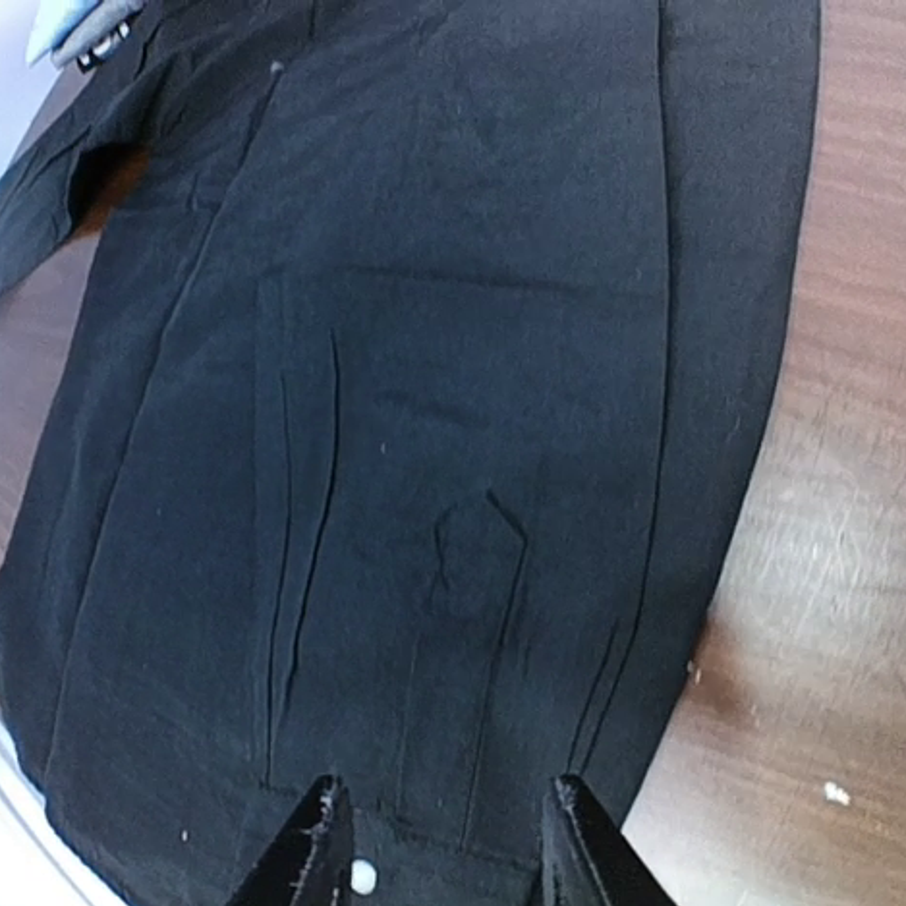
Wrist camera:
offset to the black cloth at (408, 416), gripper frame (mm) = left by 12, up by 9 and forward by 152
